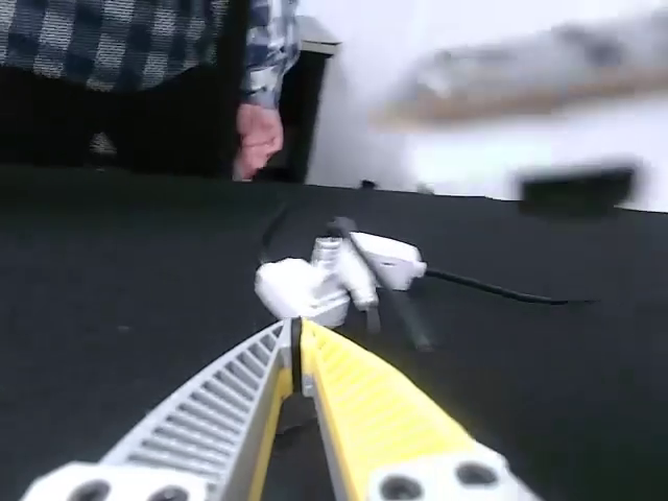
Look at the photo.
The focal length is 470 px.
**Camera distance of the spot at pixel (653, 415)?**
About 26 cm.

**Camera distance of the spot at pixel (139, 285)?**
About 27 cm.

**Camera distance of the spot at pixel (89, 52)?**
About 47 cm.

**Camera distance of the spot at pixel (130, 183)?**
About 37 cm.

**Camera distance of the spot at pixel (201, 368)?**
About 23 cm.

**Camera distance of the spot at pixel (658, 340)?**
About 32 cm.

